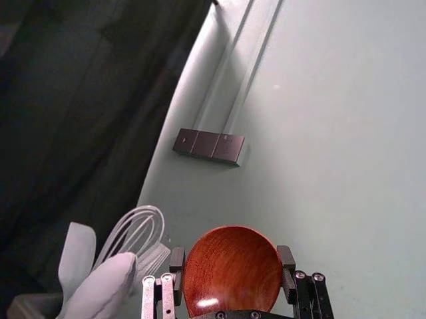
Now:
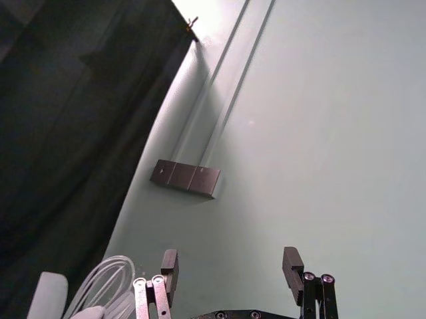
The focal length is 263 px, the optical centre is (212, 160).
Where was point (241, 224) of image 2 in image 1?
[267, 191]
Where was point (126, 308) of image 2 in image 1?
[156, 258]
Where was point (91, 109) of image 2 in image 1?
[111, 77]
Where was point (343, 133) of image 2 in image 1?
[379, 92]
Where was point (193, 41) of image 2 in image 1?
[212, 4]
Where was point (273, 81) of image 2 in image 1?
[300, 40]
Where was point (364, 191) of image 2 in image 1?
[402, 154]
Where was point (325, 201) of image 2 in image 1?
[358, 166]
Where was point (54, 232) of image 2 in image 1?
[83, 200]
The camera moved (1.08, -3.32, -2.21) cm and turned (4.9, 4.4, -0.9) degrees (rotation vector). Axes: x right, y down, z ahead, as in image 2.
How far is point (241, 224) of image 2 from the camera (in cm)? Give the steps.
Match in image 1: (267, 191)
Lens distortion: small
With the camera's turn undone = (267, 191) rotated by (-4.9, -4.4, 0.9) degrees = (246, 214)
Disparity in y = 214 - 224 = -10 px
Pixels from centre = 214 - 160 = 54 px
Depth = (focal length * move down - pixels from centre * move ahead) / disparity = (263 * (-3.32) - 54 * (-2.21)) / (-10) = (-873.16 - (-119.34)) / (-10) = -753.82 / (-10) = 75.4 cm
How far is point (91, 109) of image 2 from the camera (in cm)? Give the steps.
Match in image 1: (111, 77)
Lens distortion: small
With the camera's turn undone = (111, 77) rotated by (-4.9, -4.4, 0.9) degrees = (91, 97)
Disparity in y = 97 - 109 = -12 px
Pixels from centre = 97 - 160 = -63 px
Depth = (focal length * move down - pixels from centre * move ahead) / disparity = (263 * (-3.32) - (-63) * (-2.21)) / (-12) = (-873.16 - 139.23) / (-12) = -1012.39 / (-12) = 84.4 cm
